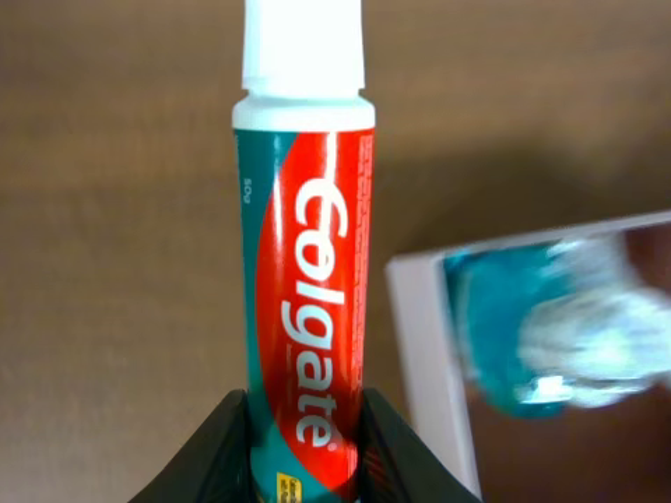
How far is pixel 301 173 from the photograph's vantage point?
0.069 meters

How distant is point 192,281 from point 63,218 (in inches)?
3.88

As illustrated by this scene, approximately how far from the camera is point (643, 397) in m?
0.356

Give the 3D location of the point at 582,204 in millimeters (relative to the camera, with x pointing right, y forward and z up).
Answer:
(189, 358, 36)

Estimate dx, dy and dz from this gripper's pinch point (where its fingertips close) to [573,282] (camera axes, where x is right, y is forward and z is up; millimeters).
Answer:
(142, 170, 16)

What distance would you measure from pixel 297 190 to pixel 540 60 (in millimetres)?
365

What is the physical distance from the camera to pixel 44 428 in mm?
292

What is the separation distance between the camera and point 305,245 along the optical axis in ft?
0.235

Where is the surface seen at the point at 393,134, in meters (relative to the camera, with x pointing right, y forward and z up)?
(0.042, 0.340, 0.087)

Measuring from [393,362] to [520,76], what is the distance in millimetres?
241

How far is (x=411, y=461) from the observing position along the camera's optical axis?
0.210 ft

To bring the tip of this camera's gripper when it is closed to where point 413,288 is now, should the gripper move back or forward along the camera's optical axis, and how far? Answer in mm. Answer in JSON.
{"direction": "forward", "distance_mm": 192}

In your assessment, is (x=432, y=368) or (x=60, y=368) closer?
(x=432, y=368)

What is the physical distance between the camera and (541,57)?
1.193 ft

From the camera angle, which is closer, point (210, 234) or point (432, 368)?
point (432, 368)

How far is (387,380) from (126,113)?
0.873 feet

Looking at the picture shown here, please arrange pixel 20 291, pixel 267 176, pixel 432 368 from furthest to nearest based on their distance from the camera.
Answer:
pixel 20 291 > pixel 432 368 > pixel 267 176

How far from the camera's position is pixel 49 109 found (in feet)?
1.001

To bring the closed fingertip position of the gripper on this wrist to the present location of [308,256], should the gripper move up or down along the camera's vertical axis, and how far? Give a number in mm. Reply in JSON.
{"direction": "up", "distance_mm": 33}

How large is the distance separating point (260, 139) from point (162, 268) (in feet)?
0.873

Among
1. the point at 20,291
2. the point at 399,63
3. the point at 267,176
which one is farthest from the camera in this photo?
the point at 399,63

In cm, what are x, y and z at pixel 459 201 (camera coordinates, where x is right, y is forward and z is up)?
(9.1, 34.3, 3.7)

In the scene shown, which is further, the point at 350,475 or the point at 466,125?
the point at 466,125

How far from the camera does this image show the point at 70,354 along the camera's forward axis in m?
0.298

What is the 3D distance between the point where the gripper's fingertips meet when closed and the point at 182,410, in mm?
246

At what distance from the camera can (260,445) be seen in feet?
0.271

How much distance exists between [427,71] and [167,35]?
0.638 ft
